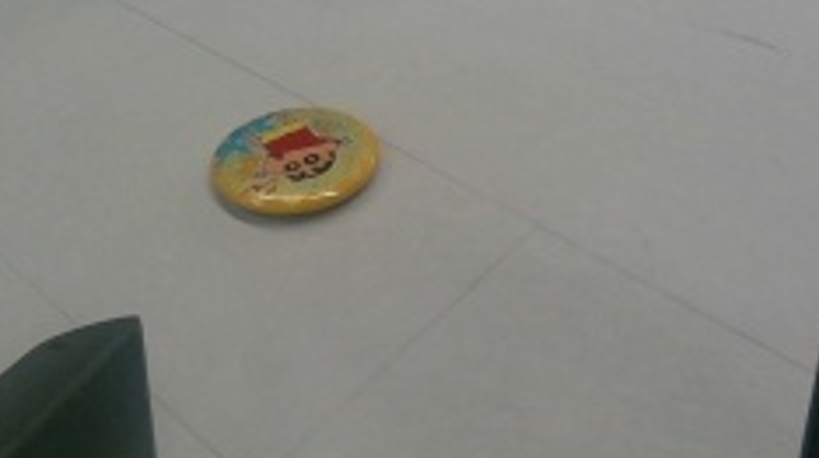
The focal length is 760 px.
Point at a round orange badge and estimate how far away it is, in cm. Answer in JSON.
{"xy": [299, 159], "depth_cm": 19.6}
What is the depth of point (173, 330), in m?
0.171
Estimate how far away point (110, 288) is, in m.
0.180
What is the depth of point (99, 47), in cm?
24.8
